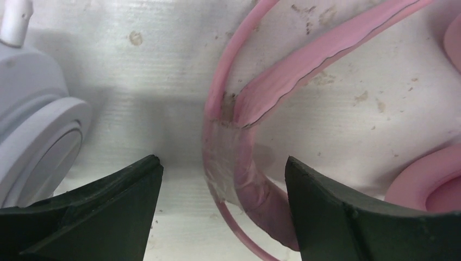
> If x increases rightward in the image, is the image x of the pink headset near (241, 186) minus the image x of the white headphones near (45, 117) negative or positive?
a. positive b. negative
a
> If you widened the canvas to add room next to the white headphones near (45, 117) on the side away from the pink headset near (241, 186), which edge would you extend, left or right?
a. right b. left
b
> In OpenGL-style texture coordinates with v = 0 at the bottom of the image, which has the smaller v, the white headphones near (45, 117) or the pink headset near (241, 186)?
a. the white headphones b. the pink headset
b
